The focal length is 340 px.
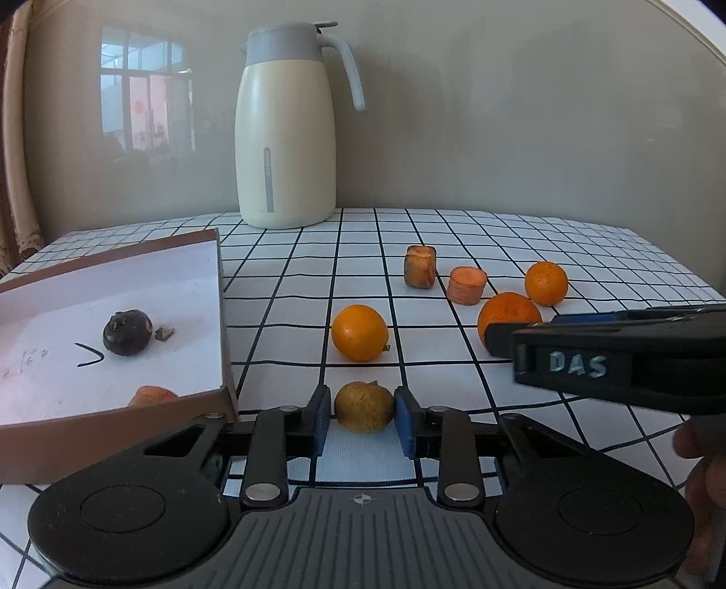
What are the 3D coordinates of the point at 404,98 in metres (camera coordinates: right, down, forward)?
(0.061, -0.316, 0.428)

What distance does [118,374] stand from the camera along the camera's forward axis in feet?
0.587

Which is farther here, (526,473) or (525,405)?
(525,405)

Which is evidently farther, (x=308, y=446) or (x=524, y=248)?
(x=524, y=248)

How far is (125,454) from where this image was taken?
63mm

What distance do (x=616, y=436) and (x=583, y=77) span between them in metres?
0.583

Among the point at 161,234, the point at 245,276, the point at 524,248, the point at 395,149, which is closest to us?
the point at 245,276

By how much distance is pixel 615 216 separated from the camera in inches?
20.27

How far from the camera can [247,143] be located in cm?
35.6

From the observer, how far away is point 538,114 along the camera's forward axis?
1.411 ft

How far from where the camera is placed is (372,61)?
1.301 feet

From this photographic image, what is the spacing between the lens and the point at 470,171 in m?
0.485

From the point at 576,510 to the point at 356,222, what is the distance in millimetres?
423

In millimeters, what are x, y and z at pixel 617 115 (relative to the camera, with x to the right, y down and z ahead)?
(469, -363, 410)

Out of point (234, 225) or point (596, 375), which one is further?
point (234, 225)

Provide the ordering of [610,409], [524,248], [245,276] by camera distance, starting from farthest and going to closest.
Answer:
[524,248] → [245,276] → [610,409]

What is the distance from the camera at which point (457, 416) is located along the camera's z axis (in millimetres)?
96

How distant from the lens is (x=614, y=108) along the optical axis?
405mm

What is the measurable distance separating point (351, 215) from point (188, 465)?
43.4 centimetres

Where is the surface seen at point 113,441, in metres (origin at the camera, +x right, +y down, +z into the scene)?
(-0.106, 0.055, 0.108)

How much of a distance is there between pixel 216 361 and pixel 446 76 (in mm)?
489

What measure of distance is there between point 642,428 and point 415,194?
451mm

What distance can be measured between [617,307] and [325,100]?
40.2 cm
